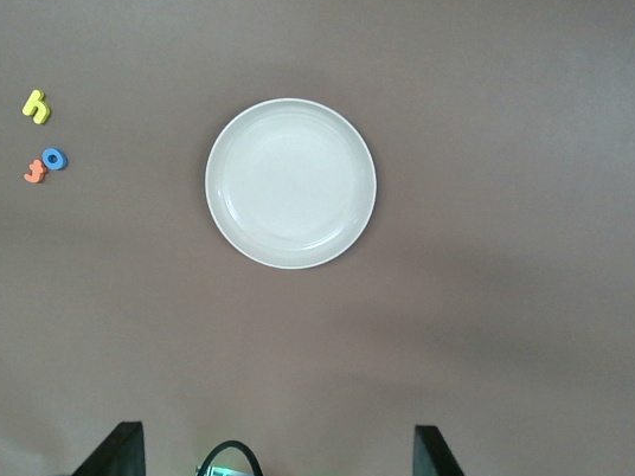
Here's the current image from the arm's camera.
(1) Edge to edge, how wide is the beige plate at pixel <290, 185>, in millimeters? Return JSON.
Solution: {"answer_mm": 199}
